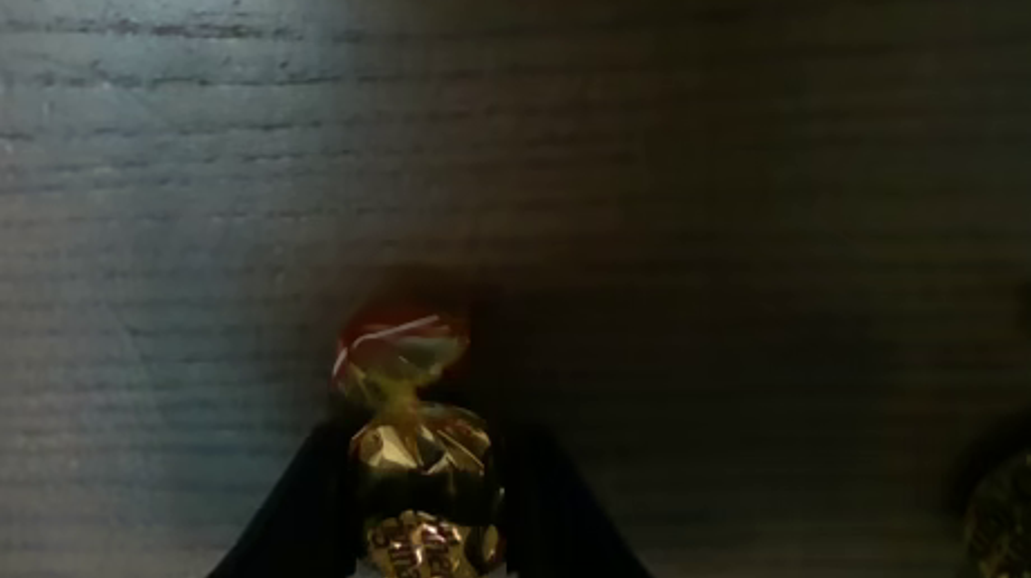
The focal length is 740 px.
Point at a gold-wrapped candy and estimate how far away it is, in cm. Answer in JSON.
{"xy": [420, 453], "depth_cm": 8.2}
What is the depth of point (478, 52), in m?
0.09
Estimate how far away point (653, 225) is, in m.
0.09
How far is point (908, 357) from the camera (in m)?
0.10
